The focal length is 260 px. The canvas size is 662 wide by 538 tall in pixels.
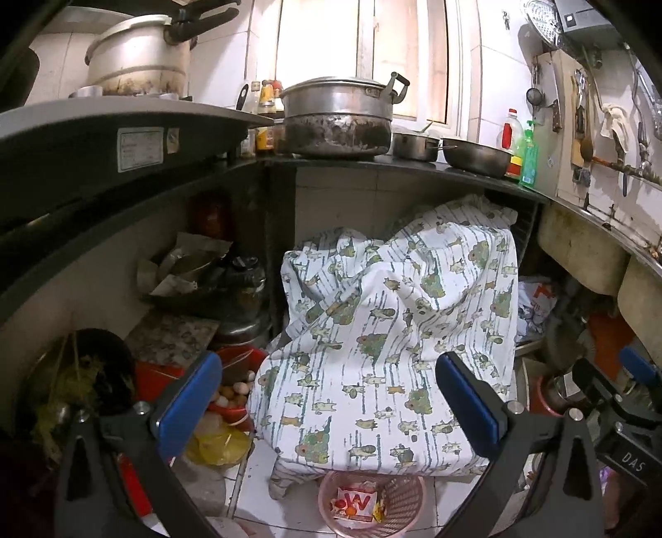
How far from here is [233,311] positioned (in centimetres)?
69.1

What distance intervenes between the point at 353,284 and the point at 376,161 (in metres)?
0.275

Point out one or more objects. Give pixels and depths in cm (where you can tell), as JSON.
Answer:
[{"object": "pink mesh trash basket", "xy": [404, 503]}, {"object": "patterned cloth", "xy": [393, 331], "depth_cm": 54.6}, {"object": "black counter", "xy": [372, 164], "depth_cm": 49.4}]

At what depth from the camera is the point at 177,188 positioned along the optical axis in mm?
258

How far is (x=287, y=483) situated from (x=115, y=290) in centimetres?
71.4

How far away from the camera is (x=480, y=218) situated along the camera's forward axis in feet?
1.991

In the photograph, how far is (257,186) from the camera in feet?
2.104

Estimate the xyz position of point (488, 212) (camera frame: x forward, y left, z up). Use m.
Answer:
(0.631, -0.477, 0.199)

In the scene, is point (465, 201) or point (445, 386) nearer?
point (445, 386)

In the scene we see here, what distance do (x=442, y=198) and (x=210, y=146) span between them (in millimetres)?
816

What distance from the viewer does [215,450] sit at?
459 mm

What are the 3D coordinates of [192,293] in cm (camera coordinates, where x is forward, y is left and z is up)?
(61.2, 36.8, -4.0)

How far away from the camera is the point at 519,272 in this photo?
2.510 ft

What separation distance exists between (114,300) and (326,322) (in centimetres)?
63.8

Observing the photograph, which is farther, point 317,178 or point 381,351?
point 317,178

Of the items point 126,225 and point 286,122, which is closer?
point 126,225

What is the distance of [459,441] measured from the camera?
0.407 meters

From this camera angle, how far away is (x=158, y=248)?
2.458 feet
